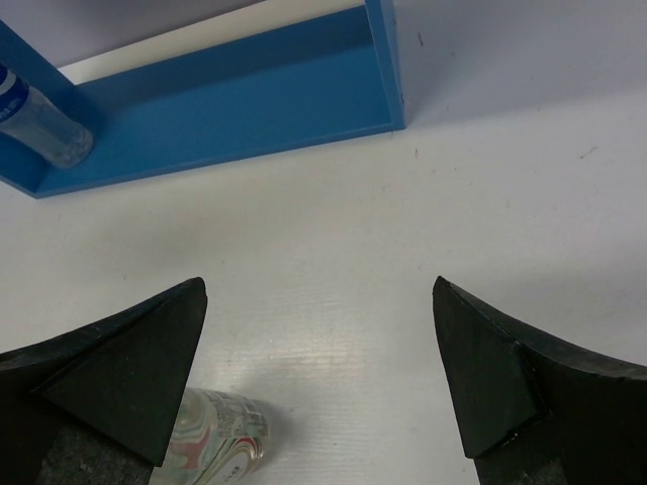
the depth at point (175,36) (mm)?
597 millimeters

Depth to point (556,275), please. Use mm.
310 millimeters

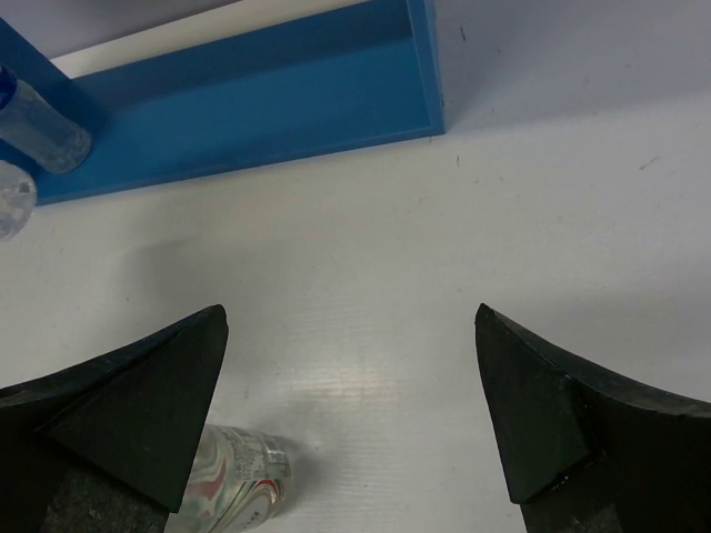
the depth at point (116,184) (mm)?
485 millimeters

Depth to point (387,399), please. Use mm.
323 millimeters

